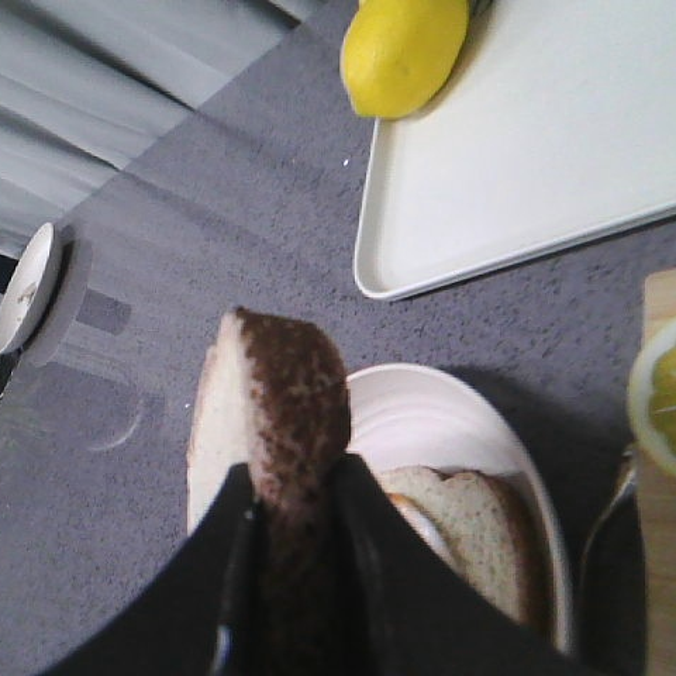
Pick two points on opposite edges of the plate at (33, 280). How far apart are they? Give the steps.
Physical size ~ 19.8 cm
Edges: (2, 352), (54, 231)
Size in pixels = sqrt((54 - 2)**2 + (352 - 231)**2) = 132 px
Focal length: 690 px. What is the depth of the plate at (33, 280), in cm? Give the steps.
Depth = focal length * physical size / size in pixels = 690 * 19.8 / 132 = 103.5 cm
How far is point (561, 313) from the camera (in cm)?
27.9
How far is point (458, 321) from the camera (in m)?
0.318
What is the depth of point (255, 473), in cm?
9.8
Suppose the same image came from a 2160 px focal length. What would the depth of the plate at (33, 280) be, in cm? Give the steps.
Depth = focal length * physical size / size in pixels = 2160 * 19.8 / 132 = 324.0 cm
